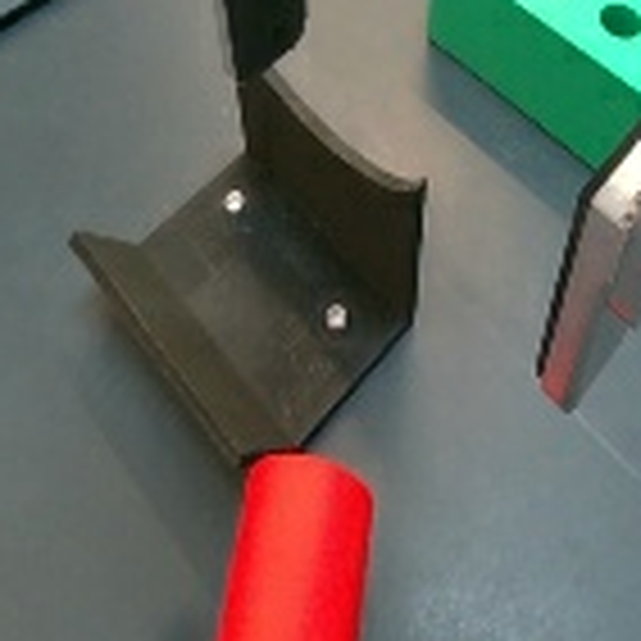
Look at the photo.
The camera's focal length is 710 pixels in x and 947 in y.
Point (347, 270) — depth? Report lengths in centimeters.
35.1 centimeters
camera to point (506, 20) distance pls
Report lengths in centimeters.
37.9 centimeters
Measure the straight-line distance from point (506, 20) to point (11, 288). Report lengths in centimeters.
27.9 centimeters
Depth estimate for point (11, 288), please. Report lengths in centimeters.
36.5 centimeters
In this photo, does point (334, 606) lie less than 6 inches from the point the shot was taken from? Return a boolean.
False
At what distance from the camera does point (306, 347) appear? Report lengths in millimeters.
333 millimeters
